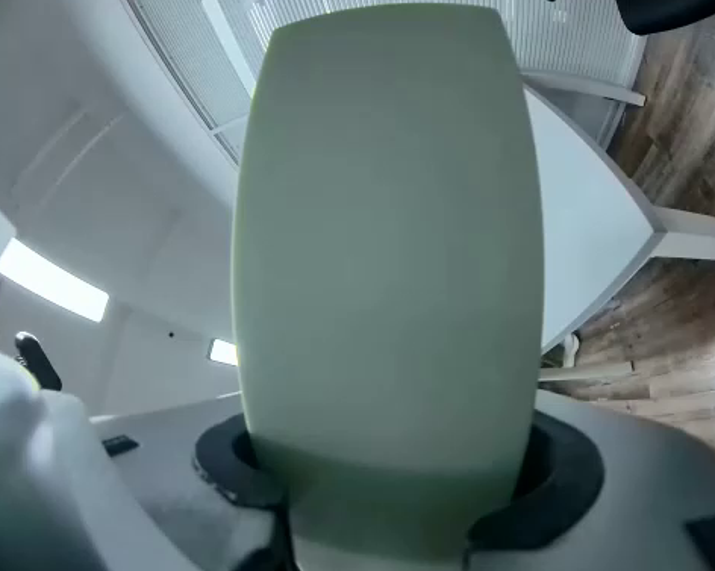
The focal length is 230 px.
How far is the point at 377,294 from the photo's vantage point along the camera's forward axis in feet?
0.190

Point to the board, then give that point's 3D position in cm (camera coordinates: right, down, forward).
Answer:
(388, 217), at (0.8, -1.7, 5.6)

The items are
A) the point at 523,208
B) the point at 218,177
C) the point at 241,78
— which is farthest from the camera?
the point at 218,177

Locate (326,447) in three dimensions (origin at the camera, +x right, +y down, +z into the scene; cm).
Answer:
(-1.1, 5.2, 6.6)

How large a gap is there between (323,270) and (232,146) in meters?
1.755

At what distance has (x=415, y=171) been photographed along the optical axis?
0.053 meters

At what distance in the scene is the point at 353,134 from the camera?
0.181 feet

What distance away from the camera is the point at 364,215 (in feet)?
0.187

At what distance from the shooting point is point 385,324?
5.8 cm

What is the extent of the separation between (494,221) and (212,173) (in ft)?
6.842

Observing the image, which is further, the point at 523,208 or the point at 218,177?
the point at 218,177

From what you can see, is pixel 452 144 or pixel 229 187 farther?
pixel 229 187

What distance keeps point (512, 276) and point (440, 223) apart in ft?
0.080

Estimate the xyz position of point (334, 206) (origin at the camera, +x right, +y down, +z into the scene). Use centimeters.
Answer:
(-0.7, -2.1, 5.8)

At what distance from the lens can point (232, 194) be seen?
5.777 ft

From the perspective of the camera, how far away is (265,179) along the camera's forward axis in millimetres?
62

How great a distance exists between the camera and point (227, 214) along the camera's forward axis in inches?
79.83
